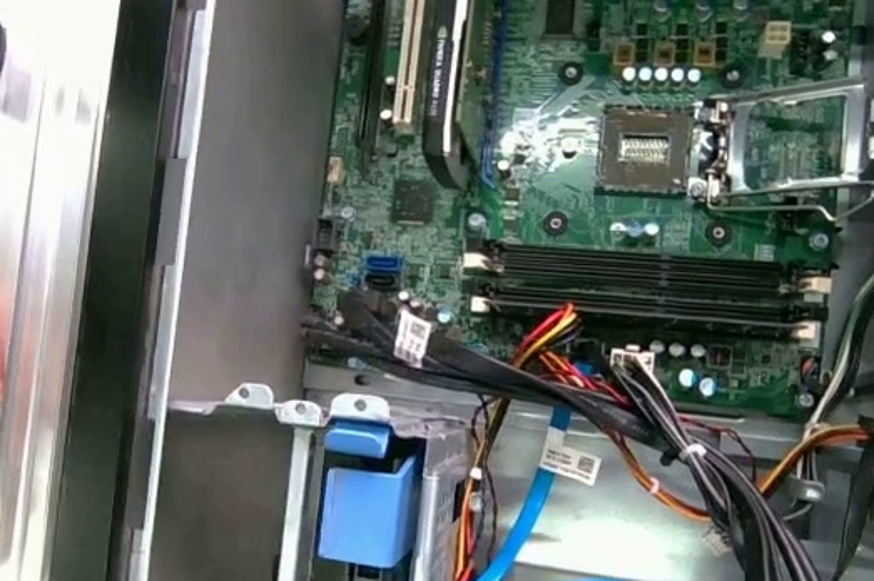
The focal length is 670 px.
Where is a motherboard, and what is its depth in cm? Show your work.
Location: (609, 142)
Endpoints: (334, 125), (843, 200)
Size in the image = sqrt((843 - 334)^2 + (200 - 125)^2) = 514 px
Actual size ≈ 24.2 cm
Distance = focal length * actual size / size in the image = 670 * 24.2 / 514 = 31.5 cm
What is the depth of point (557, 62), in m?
0.32
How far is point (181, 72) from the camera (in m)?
0.19
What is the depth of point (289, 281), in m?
0.32
